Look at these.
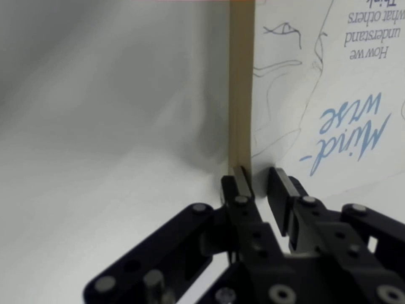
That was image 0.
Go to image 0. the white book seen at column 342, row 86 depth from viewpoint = 0.164 meters
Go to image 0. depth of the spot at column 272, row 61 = 0.140 meters
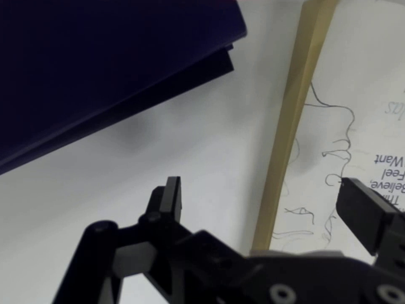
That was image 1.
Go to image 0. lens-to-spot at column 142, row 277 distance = 0.084 meters
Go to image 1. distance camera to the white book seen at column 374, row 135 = 0.191 meters
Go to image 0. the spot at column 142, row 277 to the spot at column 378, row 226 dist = 0.088 meters
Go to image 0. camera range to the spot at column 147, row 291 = 0.083 meters
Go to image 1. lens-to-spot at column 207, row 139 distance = 0.189 meters
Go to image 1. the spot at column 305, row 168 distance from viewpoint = 0.194 meters
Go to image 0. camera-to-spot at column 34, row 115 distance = 0.129 meters
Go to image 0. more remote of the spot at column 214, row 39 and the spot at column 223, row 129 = The spot at column 223, row 129
